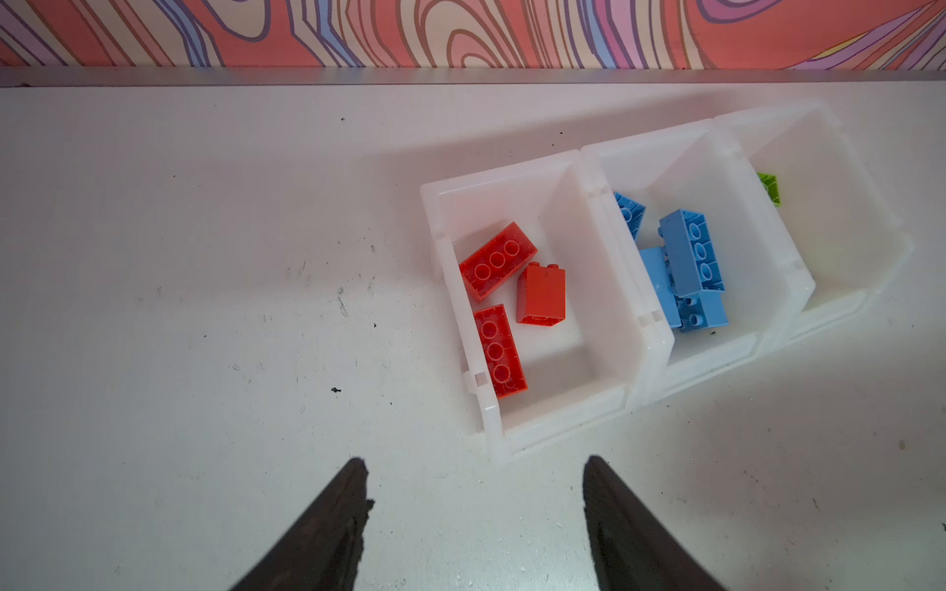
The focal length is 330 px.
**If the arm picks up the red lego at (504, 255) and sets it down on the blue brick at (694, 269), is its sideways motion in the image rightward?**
Yes

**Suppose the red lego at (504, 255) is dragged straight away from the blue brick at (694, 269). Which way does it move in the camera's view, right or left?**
Left

